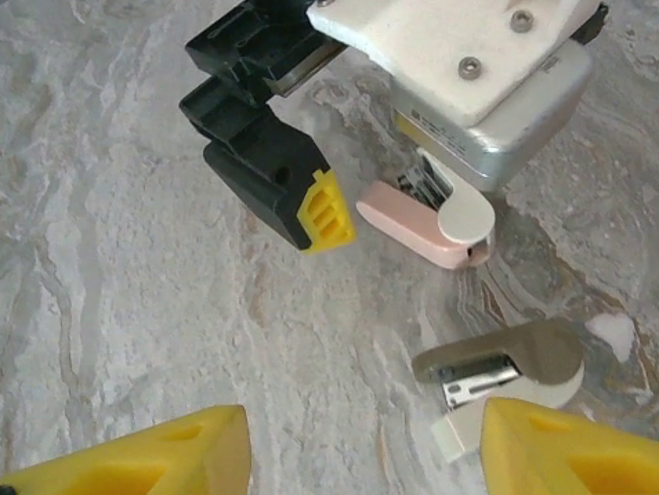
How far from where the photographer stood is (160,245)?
31.2 centimetres

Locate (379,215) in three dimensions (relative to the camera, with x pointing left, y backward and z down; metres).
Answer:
(-0.024, -0.261, -0.016)

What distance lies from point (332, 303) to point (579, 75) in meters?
0.168

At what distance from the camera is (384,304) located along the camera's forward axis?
0.262 m

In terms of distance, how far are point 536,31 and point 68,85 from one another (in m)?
0.376

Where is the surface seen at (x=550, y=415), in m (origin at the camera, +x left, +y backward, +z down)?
(-0.034, -0.082, 0.026)

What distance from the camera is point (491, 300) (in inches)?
9.81

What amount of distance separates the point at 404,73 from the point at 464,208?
0.119m

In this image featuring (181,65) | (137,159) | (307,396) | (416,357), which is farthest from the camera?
(181,65)

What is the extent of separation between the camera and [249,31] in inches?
7.23

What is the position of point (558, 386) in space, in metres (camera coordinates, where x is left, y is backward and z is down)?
(-0.087, -0.201, 0.053)

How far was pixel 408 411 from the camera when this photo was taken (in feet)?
0.775

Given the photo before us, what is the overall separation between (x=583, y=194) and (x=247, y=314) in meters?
0.180

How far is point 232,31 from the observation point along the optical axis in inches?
7.42

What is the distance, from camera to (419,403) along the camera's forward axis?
236mm

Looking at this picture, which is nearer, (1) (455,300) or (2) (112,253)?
(1) (455,300)

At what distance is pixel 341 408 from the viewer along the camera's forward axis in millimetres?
244

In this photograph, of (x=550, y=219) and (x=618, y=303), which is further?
(x=550, y=219)

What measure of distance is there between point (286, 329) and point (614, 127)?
0.201 meters

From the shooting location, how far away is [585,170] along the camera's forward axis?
26.8cm

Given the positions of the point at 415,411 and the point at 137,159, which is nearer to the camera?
the point at 415,411

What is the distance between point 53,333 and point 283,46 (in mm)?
219

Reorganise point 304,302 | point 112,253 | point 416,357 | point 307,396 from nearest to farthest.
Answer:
point 416,357, point 307,396, point 304,302, point 112,253
